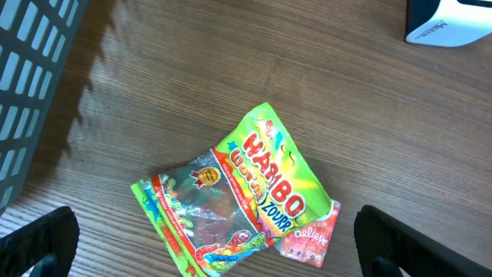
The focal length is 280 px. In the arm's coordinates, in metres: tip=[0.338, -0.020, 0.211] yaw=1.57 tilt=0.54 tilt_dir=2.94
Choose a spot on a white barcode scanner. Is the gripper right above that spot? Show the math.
White barcode scanner: at (449, 22)
Where the gripper would land: (194, 168)
Error right in the image ~ 0.280 m
Error up in the image ~ 0.162 m
Image right, in the arm's axes = (cos(yaw), sin(yaw)) = (cos(1.57), sin(1.57)) = (0.001, 1.000)
Image up, in the arm's axes = (-sin(yaw), cos(yaw)) = (-1.000, 0.001)
Move = error right * image right + error up * image up = 0.280 * (0.001, 1.000) + 0.162 * (-1.000, 0.001) = (-0.162, 0.280) m
Goal = tip + move = (0.338, -0.020) + (-0.162, 0.280) = (0.176, 0.260) m
Distance to move = sqrt((-0.162)**2 + 0.280**2) = 0.323 m
Lined up (within 0.02 m)? 0.323 >= 0.02, so no
